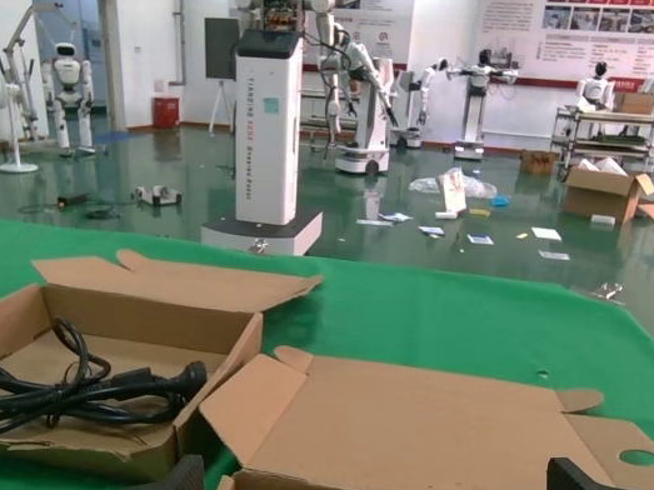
Quick one: how much further out is the spot at x=604, y=199 than the spot at x=338, y=90? [centimetres] 133
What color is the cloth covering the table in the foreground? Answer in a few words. Bright green
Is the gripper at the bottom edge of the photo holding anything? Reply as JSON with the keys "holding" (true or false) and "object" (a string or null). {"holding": false, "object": null}
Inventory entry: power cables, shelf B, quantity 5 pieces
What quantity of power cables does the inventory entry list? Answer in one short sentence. The entry lists 5 pieces.
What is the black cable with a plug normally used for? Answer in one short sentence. It is used to connect an electrical device to a power supply.
